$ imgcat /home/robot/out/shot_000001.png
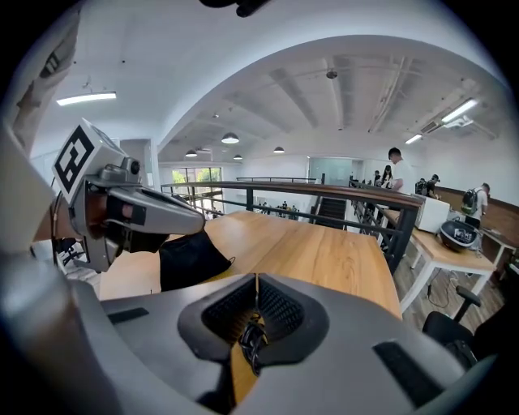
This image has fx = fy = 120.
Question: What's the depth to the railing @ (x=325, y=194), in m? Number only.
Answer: 0.74

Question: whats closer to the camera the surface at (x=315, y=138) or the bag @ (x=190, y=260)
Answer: bag @ (x=190, y=260)

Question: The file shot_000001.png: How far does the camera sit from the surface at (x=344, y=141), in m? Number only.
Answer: 4.26

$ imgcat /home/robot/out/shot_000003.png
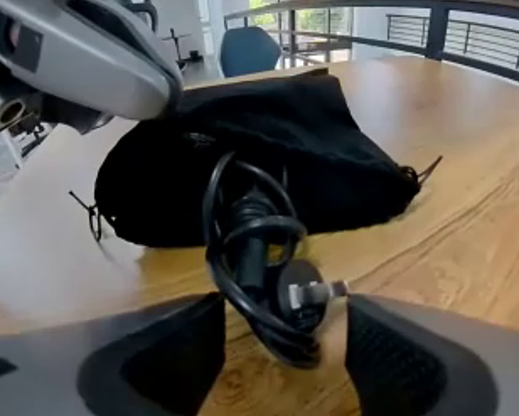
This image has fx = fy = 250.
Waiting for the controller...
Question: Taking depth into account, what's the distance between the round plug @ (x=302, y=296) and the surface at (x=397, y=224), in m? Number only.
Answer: 0.10

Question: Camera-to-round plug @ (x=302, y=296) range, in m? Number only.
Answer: 0.10

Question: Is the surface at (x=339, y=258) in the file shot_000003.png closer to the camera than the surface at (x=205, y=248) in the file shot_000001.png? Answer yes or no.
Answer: Yes.

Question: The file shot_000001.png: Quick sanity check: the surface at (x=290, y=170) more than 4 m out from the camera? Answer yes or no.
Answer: Yes.

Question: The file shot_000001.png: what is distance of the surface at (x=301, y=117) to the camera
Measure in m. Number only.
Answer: 3.92

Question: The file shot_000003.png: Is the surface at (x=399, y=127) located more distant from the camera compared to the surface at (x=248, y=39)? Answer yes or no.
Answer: No.

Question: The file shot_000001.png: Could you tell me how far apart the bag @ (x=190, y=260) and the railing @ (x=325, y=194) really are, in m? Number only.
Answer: 0.82

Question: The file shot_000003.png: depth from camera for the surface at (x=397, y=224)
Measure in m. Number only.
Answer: 0.16

